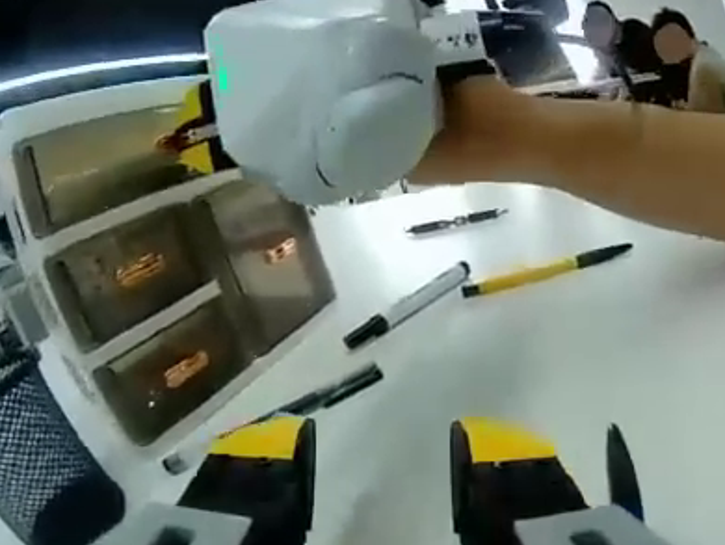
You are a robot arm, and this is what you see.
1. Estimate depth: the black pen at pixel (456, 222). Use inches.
20.1
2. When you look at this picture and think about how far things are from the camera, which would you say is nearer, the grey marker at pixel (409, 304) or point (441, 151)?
point (441, 151)
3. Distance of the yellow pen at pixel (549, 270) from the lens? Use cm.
27.8
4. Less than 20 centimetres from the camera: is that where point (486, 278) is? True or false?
False
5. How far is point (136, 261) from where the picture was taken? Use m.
0.217
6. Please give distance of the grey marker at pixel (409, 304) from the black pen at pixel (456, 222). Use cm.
24.3
